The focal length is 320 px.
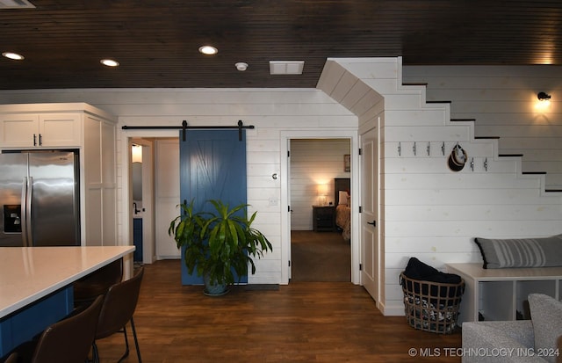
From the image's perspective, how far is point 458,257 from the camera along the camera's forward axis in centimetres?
321

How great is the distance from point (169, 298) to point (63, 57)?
2757 millimetres

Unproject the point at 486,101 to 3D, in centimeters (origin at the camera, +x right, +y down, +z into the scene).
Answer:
(250, -97, 392)

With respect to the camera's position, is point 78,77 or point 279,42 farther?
point 78,77

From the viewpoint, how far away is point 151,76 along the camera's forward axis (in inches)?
146

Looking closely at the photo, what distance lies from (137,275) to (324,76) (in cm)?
275

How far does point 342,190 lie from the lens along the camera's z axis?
8398 mm

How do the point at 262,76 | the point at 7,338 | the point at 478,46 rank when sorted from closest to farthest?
the point at 7,338, the point at 478,46, the point at 262,76

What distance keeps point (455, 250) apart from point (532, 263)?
0.62 meters

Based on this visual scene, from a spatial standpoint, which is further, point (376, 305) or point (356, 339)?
point (376, 305)

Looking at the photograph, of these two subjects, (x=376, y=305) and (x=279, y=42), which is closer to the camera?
(x=279, y=42)

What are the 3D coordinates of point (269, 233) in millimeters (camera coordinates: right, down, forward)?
(-154, 674, 4188)

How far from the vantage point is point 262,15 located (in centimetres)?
232

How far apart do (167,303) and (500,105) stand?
4569 millimetres

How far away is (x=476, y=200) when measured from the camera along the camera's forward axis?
3.21m

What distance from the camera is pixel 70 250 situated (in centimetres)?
232

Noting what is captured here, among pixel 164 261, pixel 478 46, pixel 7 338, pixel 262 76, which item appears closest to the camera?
pixel 7 338

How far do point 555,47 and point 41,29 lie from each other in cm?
445

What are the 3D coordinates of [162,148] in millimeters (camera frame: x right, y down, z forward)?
(-2009, -553, 5477)

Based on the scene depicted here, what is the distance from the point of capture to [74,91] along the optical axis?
414 centimetres

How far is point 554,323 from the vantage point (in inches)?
56.0

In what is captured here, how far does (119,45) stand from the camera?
2844mm

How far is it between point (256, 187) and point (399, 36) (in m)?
2.37
